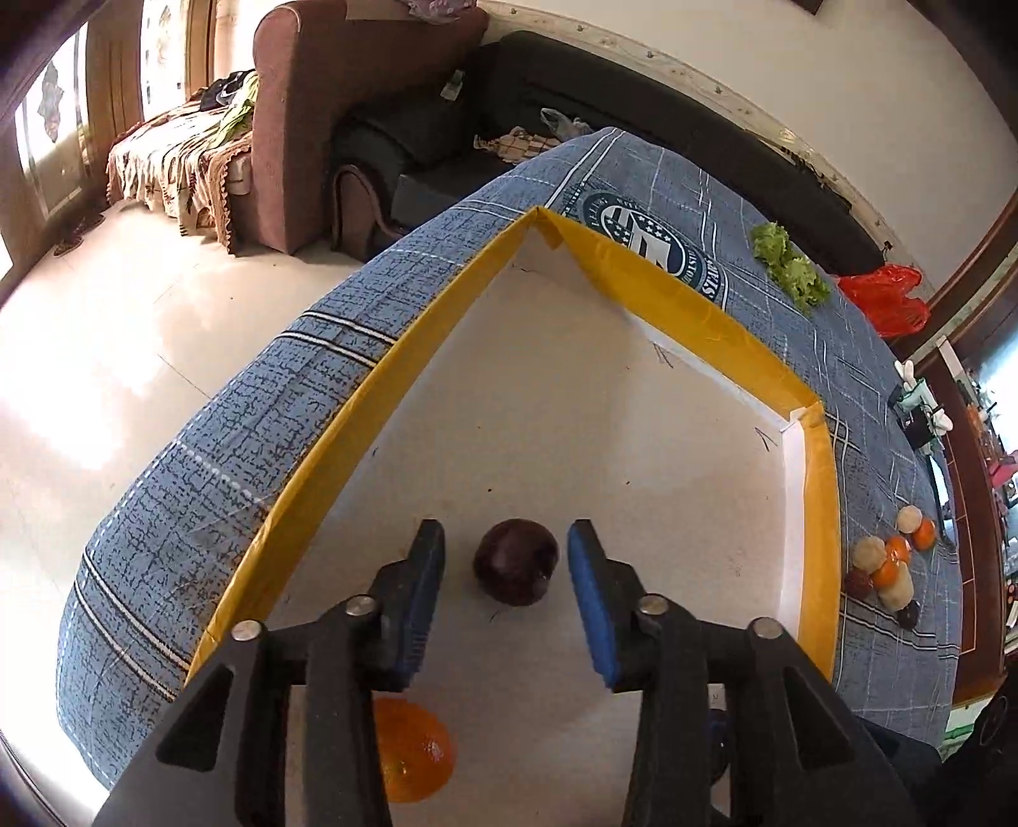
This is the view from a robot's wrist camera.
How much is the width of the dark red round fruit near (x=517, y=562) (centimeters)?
Best guess: 2.7 centimeters.
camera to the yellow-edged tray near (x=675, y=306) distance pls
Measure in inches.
The camera is 8.3 inches from the yellow-edged tray near (x=675, y=306).
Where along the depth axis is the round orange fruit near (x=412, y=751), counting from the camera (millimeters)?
I'd say 77 millimeters.
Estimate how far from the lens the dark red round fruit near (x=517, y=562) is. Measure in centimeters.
That's 12.1 centimeters.
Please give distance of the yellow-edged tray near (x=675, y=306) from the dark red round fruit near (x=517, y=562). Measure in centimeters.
I get 17.6 centimeters.
